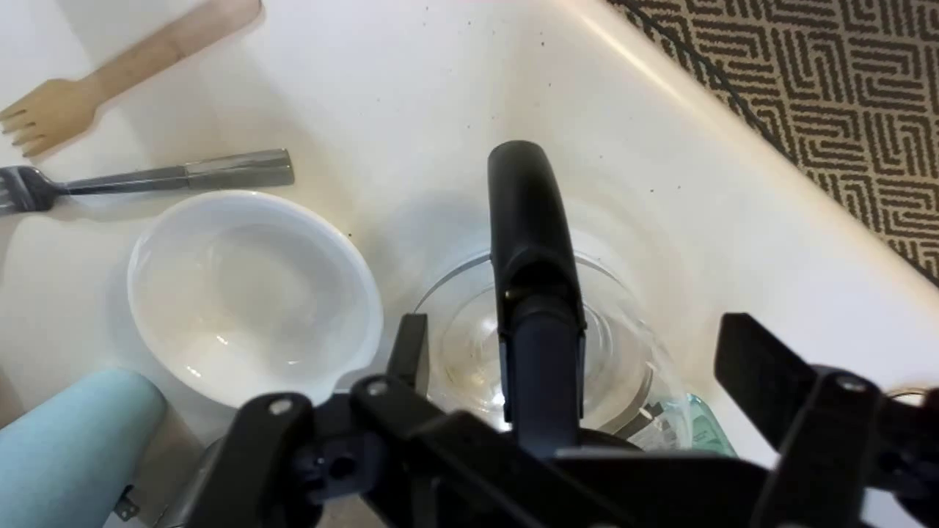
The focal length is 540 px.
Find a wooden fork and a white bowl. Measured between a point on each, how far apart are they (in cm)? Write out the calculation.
Wooden fork: pixel (50, 116), depth ≈ 28.3 cm
White bowl: pixel (252, 290), depth ≈ 32.4 cm
Difference across the image ≈ 12.9 cm
Depth difference = 32.4 − 28.3 = 4.1 cm
Total distance = √(difference across the image² + depth difference²) = √(12.9² + 4.1²) = 13.5 cm
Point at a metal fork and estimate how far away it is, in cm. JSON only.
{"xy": [259, 169], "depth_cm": 29.3}
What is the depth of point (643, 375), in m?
0.333
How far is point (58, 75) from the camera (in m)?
0.275
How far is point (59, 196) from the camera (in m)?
0.303
